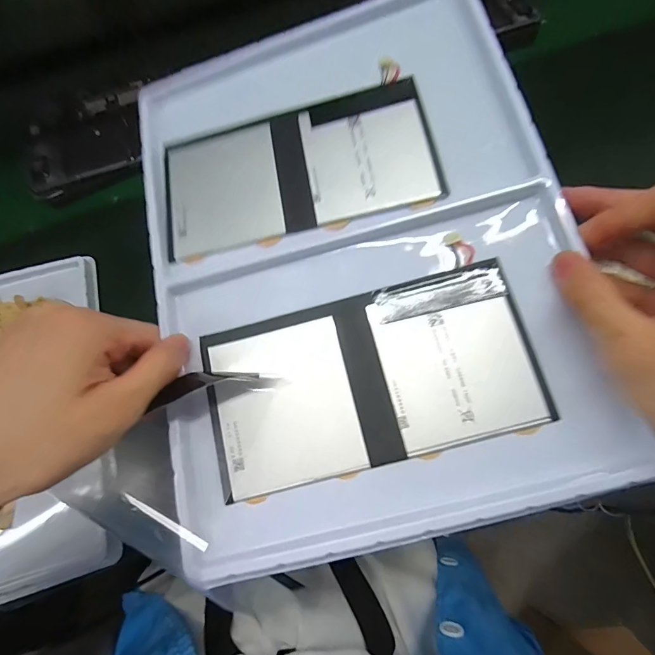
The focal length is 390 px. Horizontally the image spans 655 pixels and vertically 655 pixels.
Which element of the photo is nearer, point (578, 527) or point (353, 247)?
point (353, 247)

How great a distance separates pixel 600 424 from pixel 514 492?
5.9 centimetres

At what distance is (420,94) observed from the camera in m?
0.247

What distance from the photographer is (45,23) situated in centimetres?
82.2

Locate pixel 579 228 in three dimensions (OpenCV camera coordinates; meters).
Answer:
(0.135, -0.053, 0.207)

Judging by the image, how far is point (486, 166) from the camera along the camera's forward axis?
0.225 m

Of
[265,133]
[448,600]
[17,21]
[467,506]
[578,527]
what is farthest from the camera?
[578,527]

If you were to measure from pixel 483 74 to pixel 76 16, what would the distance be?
1033 millimetres

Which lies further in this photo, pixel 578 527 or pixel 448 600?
pixel 578 527

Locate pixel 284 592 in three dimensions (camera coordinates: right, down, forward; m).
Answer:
(-0.040, 0.249, 0.363)

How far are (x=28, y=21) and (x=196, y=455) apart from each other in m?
1.070

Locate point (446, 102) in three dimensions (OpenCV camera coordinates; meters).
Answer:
(0.074, -0.140, 0.241)

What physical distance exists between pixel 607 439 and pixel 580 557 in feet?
3.368

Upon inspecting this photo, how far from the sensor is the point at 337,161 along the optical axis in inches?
9.50

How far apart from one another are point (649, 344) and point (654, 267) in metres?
0.063

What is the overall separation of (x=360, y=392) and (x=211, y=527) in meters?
0.101

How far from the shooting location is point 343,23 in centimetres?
26.7

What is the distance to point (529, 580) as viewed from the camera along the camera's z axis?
0.990m

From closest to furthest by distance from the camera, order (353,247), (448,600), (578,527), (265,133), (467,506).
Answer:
(467,506) → (353,247) → (265,133) → (448,600) → (578,527)

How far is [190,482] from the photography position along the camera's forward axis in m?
0.201

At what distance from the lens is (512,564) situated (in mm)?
1008

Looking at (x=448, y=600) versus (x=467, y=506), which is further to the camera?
(x=448, y=600)

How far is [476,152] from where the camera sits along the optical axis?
0.748 feet
